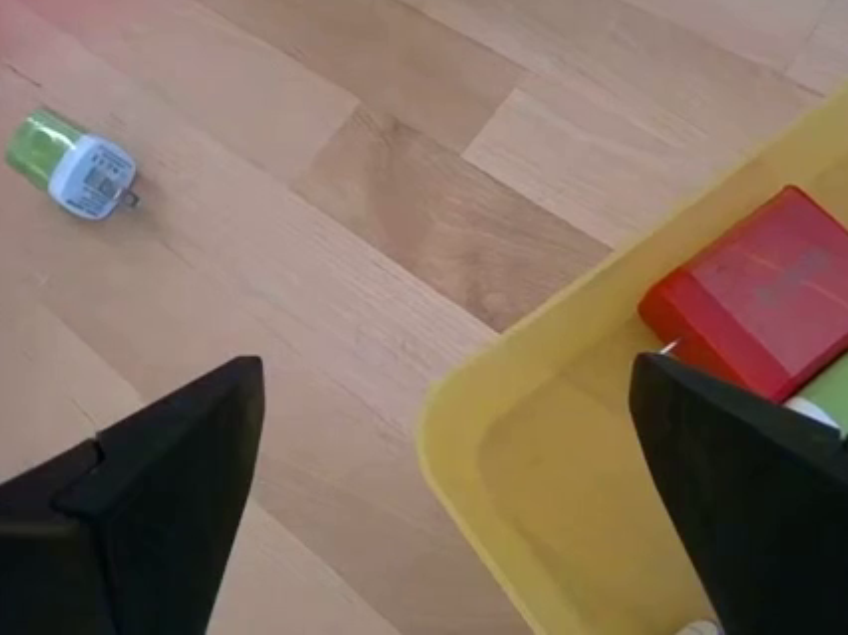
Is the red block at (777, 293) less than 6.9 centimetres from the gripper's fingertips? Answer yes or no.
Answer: No.
